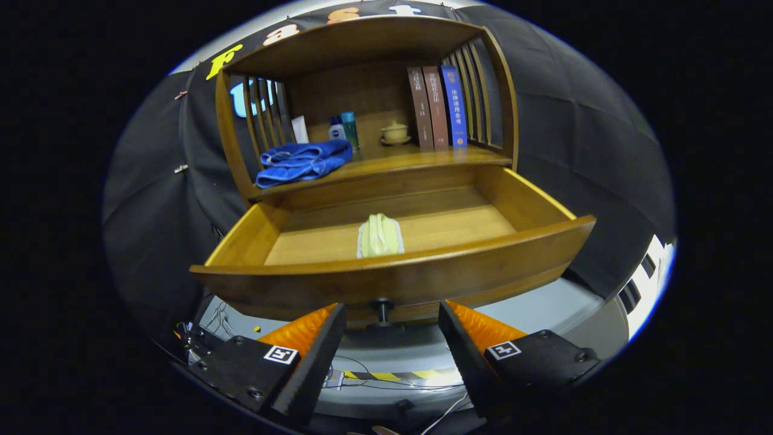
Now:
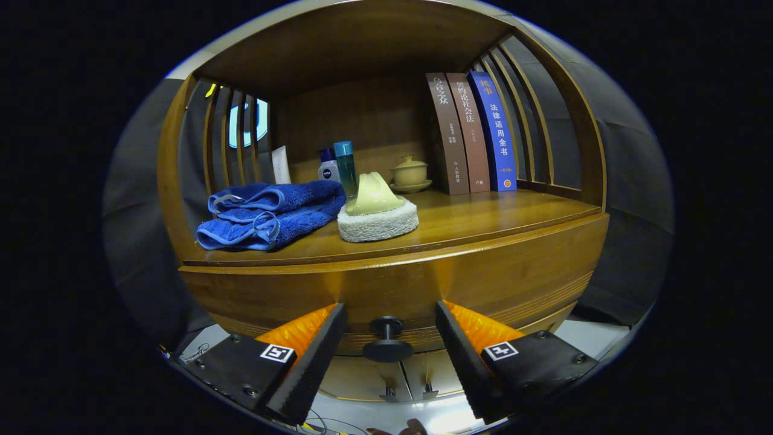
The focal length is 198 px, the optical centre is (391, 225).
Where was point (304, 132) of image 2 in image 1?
[314, 104]
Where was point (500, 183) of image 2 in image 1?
[455, 141]
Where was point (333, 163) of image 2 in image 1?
[340, 126]
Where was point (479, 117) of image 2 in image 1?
[443, 98]
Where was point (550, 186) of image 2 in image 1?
[487, 145]
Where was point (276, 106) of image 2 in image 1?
[289, 85]
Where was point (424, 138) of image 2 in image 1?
[406, 107]
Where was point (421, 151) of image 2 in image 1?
[404, 116]
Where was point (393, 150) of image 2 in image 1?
[383, 115]
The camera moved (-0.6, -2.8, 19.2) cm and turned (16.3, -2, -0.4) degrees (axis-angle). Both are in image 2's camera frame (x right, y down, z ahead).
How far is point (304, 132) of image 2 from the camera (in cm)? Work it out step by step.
Same point in image 1: (314, 104)
Lens distortion: too large to triangulate
Depth by eye: about 41.4 cm
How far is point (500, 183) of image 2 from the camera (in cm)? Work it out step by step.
Same point in image 1: (455, 141)
Lens distortion: too large to triangulate
Depth by eye: about 28.5 cm
